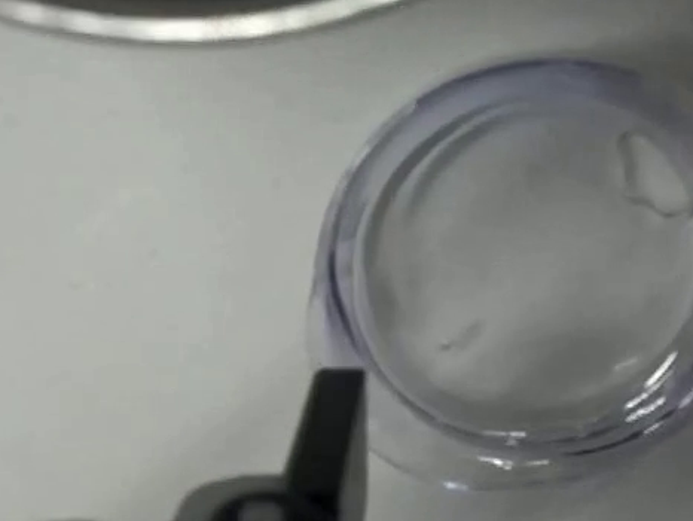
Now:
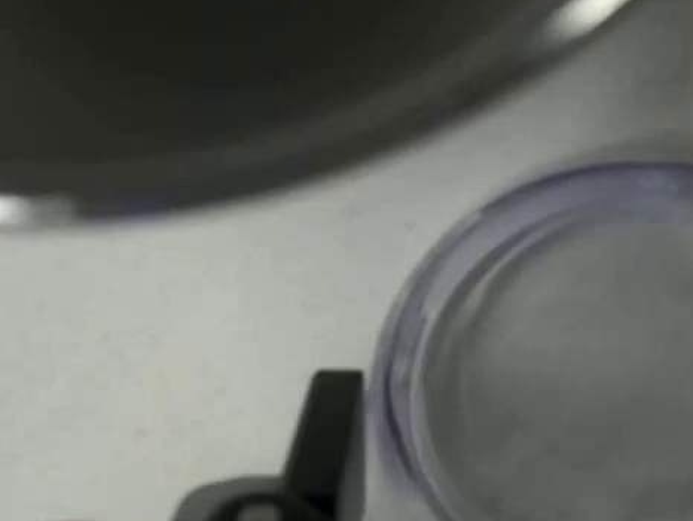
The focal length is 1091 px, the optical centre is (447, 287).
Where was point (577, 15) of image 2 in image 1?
out of view
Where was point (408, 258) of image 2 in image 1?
[333, 148]
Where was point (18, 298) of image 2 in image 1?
out of view
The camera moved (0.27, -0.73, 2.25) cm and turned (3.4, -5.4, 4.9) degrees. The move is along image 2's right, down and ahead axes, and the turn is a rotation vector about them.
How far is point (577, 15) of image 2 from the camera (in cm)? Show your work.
In image 1: out of view, so can't triangulate
Depth ≈ 4.6 cm
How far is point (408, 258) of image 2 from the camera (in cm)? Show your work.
In image 1: (333, 148)
Lens distortion: small
With the camera's turn undone = (333, 148) rotated by (-3.4, 5.4, -4.9) degrees = (428, 220)
Disparity in y = 220 - 258 = -38 px
Pixels from centre = 220 - 287 = -67 px
Depth = (focal length × move down - pixels from centre × move ahead) / disparity = (1091 × (-0.73) - (-67) × 2.25) / (-38) = (-796.43 - (-150.75)) / (-38) = -645.68 / (-38) = 17.0 cm
